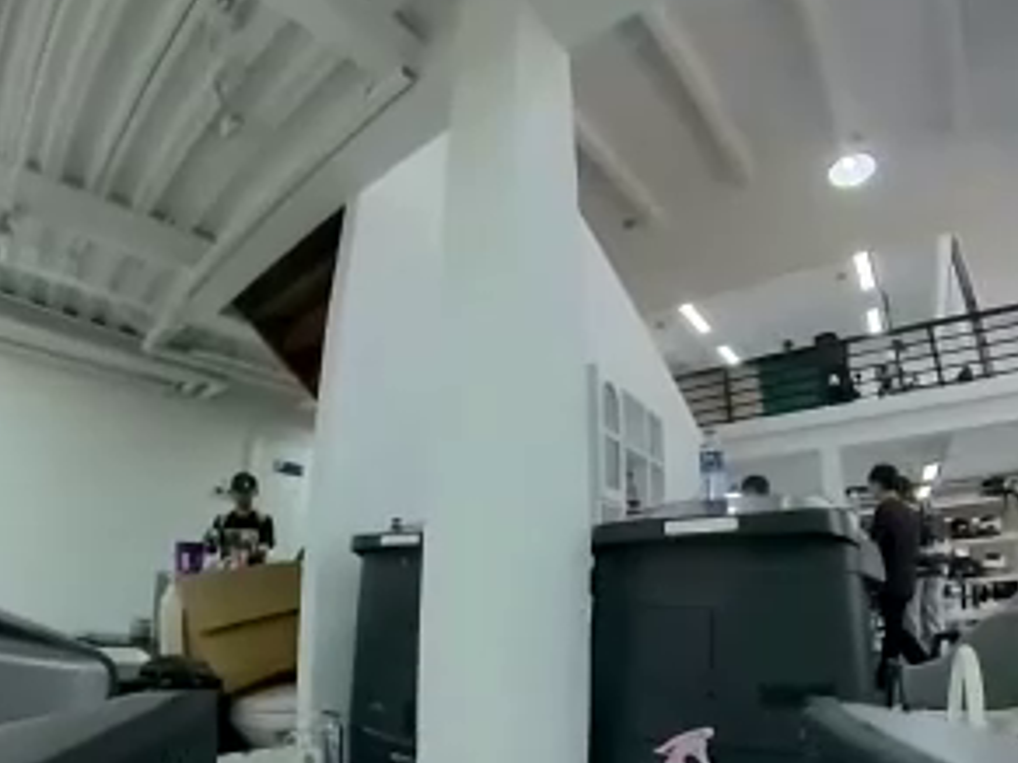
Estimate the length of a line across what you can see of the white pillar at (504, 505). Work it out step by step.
Actual size ≈ 30.4 cm
Opposite edges: (427, 510), (588, 500)
Size in pixels = √((588 − 427)² + (510 − 500)²) = 161 px
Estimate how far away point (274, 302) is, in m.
2.920
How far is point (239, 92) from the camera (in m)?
1.685
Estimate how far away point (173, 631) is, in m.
1.702
